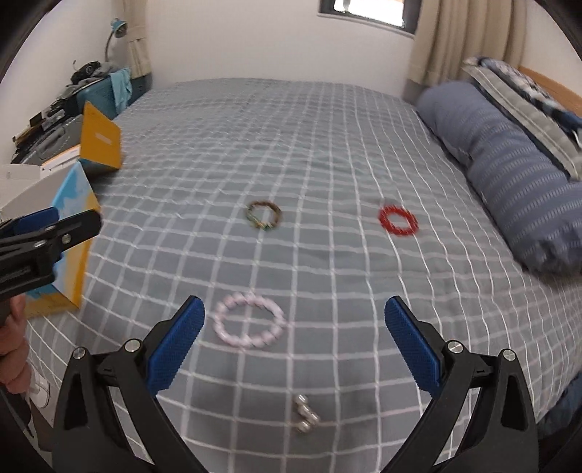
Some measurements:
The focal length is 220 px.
**Question:** how far is it the surface at x=329, y=357 to the surface at x=194, y=305
Measure in m. Digits only.
**Answer:** 0.171

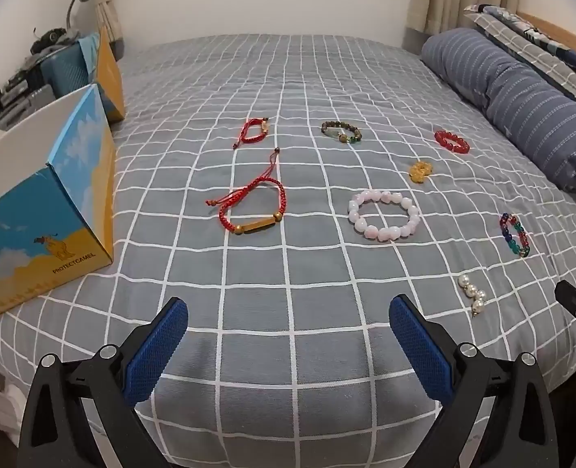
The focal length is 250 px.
**Question:** how far is it the surface at x=251, y=113 to the surface at x=203, y=257
Measure in m. Digits only.
**Answer:** 0.294

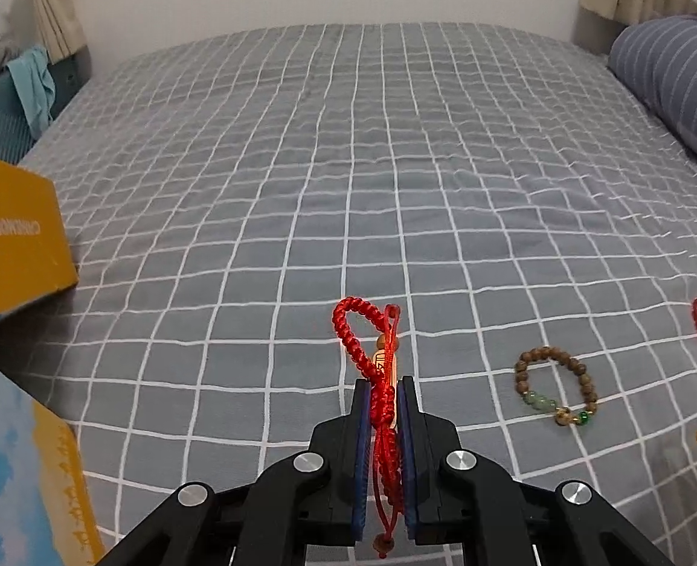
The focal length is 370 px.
**Question:** how far is it the surface at x=392, y=66 to the surface at x=79, y=358
Measure in m. Digits only.
**Answer:** 0.713

